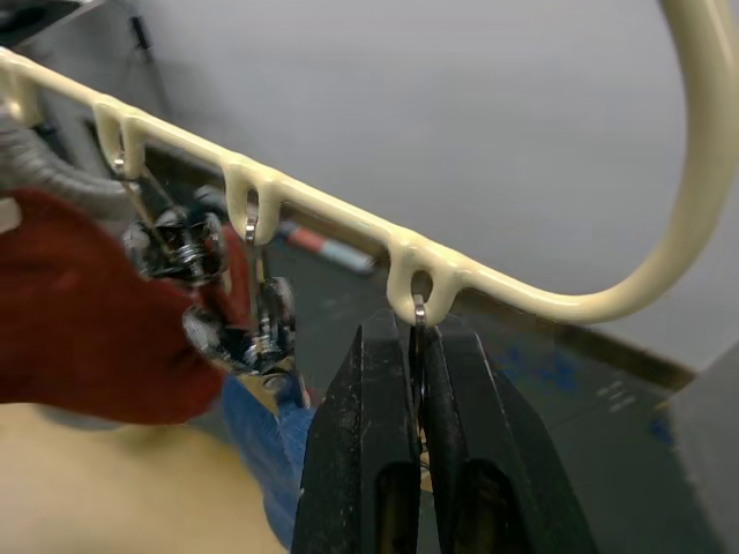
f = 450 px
Which has the lower depth value, the clip at (418,315) or the point at (392,428)?
That would be the point at (392,428).

From the camera's point of view, is the point at (493,276) more than 4in away? Write 1 for yes and 0 for no.
0

please estimate depth for the point at (477,271)
Somewhere near 3.1in.

What's the distance from my viewpoint to the point at (711,146)?
Estimated at 2.7in.

How much distance separates the camera from the point at (430,289)?
3.4in or so.

Find the depth of the point at (371,390).
It's 2.7in away.

Please estimate how far the point at (493,276) lies from the clip at (418,315).
0.6in

